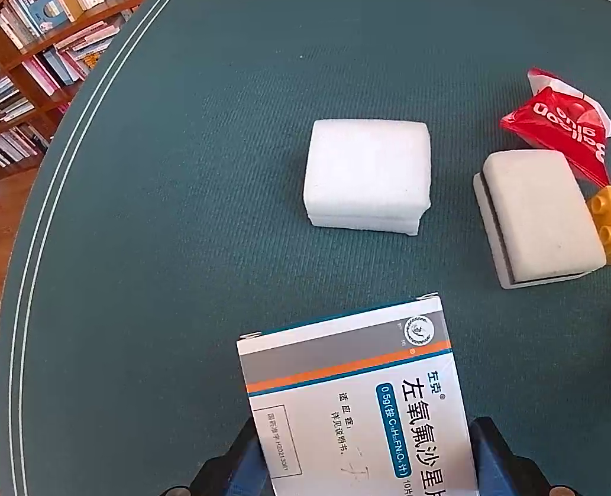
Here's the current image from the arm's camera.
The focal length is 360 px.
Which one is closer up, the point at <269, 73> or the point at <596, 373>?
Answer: point at <596, 373>
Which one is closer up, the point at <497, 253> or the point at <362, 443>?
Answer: point at <362, 443>
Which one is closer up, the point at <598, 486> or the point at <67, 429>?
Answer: point at <598, 486>
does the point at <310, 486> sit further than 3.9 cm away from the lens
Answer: yes
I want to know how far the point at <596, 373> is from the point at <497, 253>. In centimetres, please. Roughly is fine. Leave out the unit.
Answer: 8
